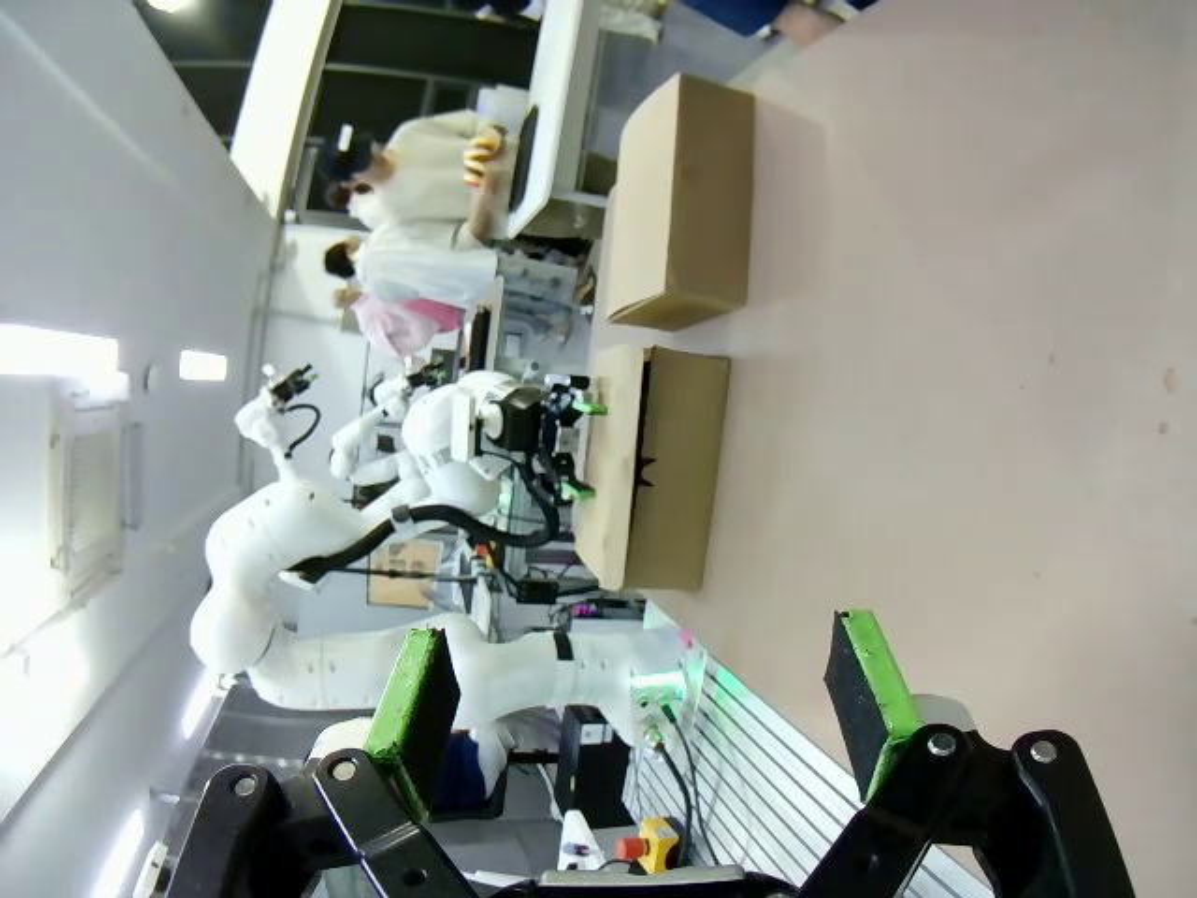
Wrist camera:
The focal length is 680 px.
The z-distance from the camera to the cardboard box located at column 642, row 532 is 0.661 metres.
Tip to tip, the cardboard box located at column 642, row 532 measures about 0.234 metres.
